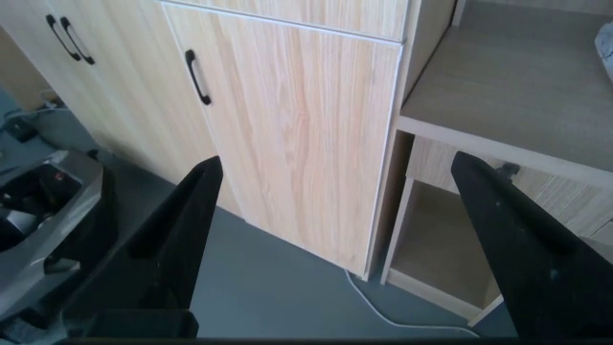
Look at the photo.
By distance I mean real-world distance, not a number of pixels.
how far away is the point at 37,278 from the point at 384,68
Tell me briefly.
Straight line: 0.98 m.
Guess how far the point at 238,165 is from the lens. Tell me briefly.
Around 0.80 m.
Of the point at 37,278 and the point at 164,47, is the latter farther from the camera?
no
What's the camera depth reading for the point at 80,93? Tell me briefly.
Close to 0.99 m.
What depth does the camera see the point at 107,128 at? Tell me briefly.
Somewhere near 1.09 m.
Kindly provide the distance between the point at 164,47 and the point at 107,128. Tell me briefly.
About 0.64 m, straight-line.
